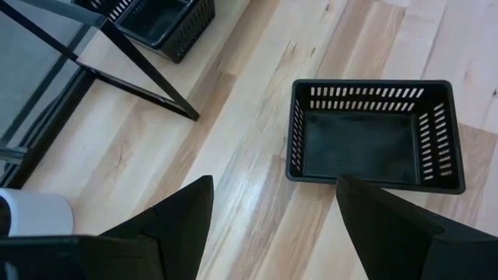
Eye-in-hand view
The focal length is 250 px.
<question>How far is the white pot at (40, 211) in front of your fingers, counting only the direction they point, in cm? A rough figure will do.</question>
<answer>About 15 cm along the axis.</answer>
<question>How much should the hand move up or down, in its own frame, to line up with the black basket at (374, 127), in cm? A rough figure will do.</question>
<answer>You'd move 3 cm down.</answer>
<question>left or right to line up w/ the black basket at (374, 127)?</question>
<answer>Should be right.</answer>
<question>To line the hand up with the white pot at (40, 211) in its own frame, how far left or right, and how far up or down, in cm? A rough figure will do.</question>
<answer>Shift 26 cm to the left and 12 cm down.</answer>
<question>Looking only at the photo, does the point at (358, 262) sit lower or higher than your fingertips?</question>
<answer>The point at (358, 262) is lower in the photo.</answer>
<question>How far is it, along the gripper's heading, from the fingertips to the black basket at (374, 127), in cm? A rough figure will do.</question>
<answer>About 20 cm, forward only.</answer>
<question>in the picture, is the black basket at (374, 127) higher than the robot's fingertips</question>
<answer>Yes.</answer>
